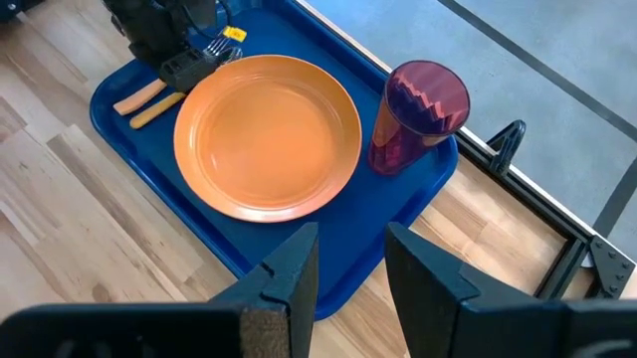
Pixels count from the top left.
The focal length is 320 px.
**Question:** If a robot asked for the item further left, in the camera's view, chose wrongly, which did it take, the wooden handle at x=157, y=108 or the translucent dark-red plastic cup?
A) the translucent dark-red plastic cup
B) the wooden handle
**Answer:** A

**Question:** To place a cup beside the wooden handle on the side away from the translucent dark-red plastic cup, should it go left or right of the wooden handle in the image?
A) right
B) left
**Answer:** B

